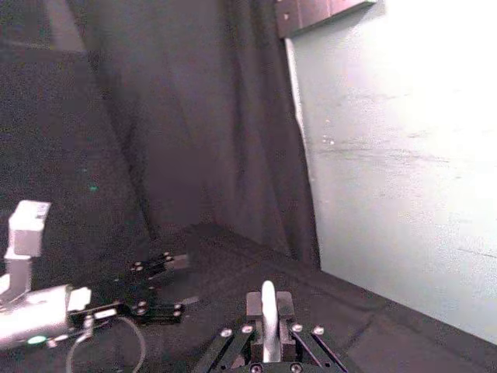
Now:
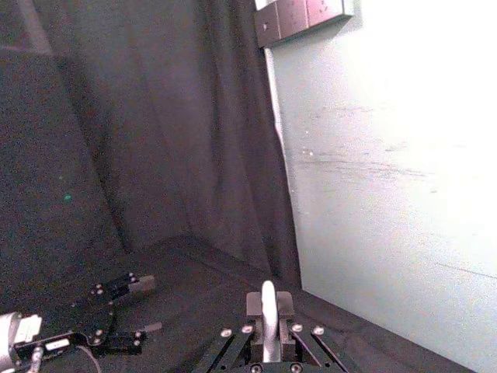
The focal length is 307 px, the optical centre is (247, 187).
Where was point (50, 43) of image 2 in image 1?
[81, 40]
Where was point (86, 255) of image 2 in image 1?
[117, 242]
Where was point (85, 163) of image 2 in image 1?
[115, 154]
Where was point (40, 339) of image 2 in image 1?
[91, 308]
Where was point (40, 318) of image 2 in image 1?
[89, 290]
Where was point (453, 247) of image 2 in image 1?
[476, 232]
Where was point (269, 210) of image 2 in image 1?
[290, 198]
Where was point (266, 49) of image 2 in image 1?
[287, 39]
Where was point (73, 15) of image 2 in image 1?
[102, 13]
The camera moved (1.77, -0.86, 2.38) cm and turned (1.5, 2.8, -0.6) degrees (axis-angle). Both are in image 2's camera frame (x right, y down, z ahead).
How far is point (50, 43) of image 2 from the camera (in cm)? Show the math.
In image 1: (81, 40)
Lens distortion: small
With the camera's turn undone = (81, 40) rotated by (-1.5, -2.8, 0.6) degrees = (65, 44)
Disparity in x = 65 - 50 = 15 px
Pixels from centre = 65 - 247 = -182 px
Depth = (focal length * move right - pixels from centre * move ahead) / disparity = (307 * 1.77 - (-182) * 2.38) / 15 = (543.39 - (-433.16)) / 15 = 976.55 / 15 = 65.1 cm
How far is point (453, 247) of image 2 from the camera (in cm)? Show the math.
In image 1: (476, 232)
Lens distortion: small
With the camera's turn undone = (476, 232) rotated by (-1.5, -2.8, 0.6) degrees = (454, 241)
Disparity in y = 241 - 247 = -6 px, too small to triangulate
Estimated depth ~ 61.1 cm
